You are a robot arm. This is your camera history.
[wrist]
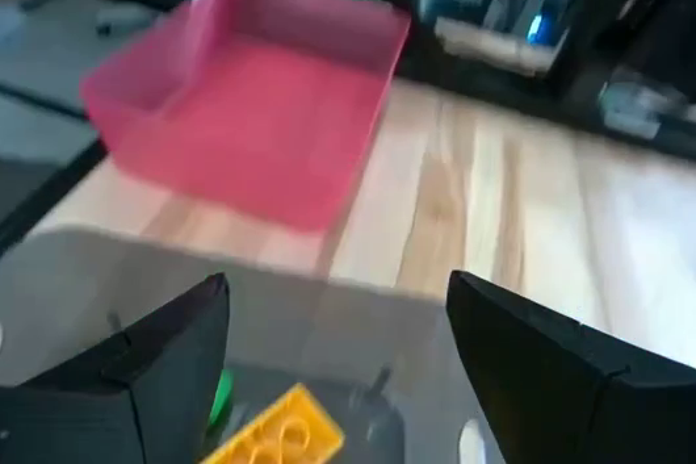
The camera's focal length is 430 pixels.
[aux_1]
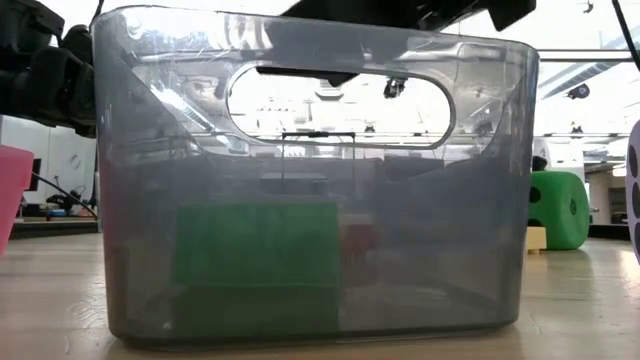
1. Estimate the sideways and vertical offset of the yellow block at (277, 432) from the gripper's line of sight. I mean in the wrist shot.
left: 0.024 m, down: 0.098 m
